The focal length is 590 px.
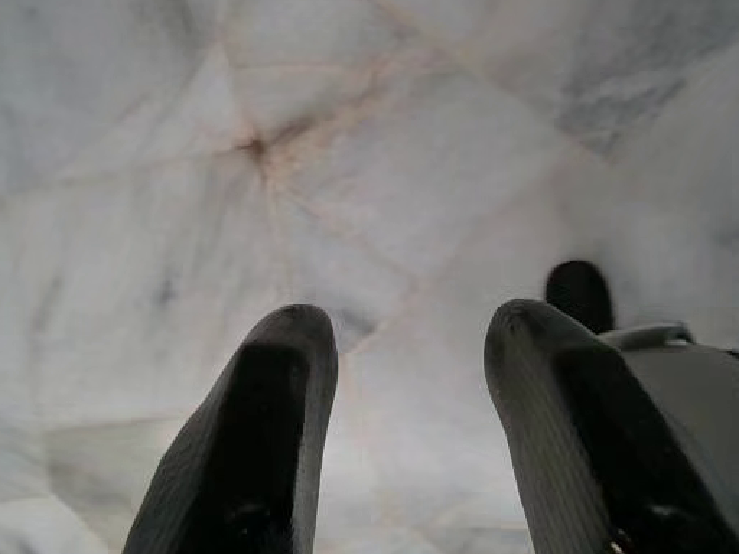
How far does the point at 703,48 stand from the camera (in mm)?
626

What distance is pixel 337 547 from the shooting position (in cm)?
70.8

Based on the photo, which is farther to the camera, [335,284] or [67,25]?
[67,25]

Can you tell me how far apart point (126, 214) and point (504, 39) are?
52.1 centimetres

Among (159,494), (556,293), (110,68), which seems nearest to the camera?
(159,494)

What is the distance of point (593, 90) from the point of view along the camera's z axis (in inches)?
25.46

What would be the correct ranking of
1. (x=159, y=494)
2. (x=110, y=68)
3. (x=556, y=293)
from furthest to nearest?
(x=110, y=68) → (x=556, y=293) → (x=159, y=494)

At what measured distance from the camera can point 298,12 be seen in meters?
0.708

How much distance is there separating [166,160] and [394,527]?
1.769 feet

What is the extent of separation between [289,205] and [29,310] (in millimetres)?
418

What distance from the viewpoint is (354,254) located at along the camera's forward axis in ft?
2.288

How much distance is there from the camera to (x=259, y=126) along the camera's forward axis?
720mm

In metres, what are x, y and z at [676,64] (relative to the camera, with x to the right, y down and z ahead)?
(0.329, -0.229, 0.631)

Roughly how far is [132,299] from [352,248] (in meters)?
0.311

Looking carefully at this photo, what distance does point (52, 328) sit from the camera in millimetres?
810

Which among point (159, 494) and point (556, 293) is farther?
point (556, 293)

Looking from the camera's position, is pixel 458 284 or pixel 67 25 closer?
pixel 458 284

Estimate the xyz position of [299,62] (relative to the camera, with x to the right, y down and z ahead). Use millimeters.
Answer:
(-85, -258, 708)

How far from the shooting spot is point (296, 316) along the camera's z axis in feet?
0.303

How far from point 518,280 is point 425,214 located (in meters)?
0.131

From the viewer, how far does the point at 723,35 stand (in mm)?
623

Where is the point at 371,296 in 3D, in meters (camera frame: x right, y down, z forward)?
(0.001, 0.023, 0.694)

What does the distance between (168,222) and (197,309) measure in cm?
11.9
